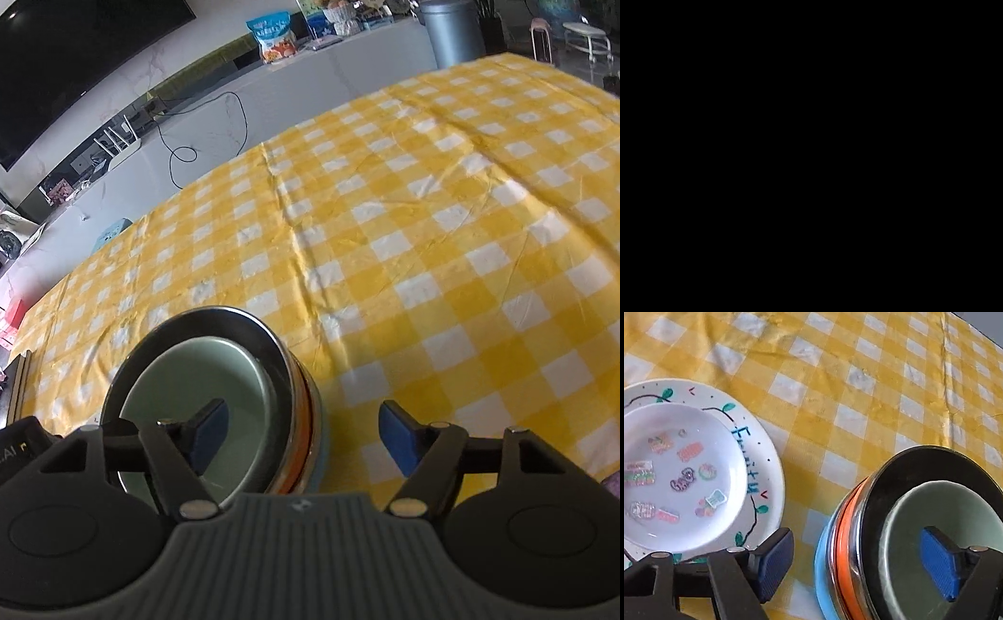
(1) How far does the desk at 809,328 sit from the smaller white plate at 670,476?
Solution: around 21.4 centimeters
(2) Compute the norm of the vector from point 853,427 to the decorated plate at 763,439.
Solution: around 9.5 centimeters
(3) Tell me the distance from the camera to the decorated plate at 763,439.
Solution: around 22.9 centimeters
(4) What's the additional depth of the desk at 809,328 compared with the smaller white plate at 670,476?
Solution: around 13.6 centimeters
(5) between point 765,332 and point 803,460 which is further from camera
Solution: point 765,332
